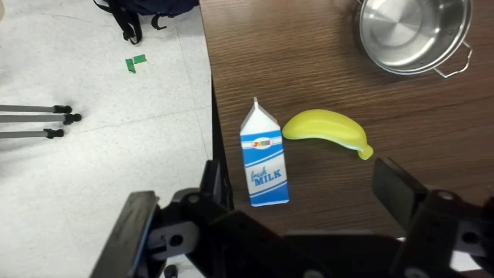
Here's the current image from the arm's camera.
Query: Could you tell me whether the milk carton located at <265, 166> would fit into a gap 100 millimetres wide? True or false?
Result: true
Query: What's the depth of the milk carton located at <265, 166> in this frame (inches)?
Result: around 10.8 inches
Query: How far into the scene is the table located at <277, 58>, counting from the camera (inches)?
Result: around 11.7 inches
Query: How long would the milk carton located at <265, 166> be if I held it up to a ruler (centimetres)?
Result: around 10.7 centimetres
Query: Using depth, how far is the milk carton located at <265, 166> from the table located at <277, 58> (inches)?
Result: around 4.5 inches
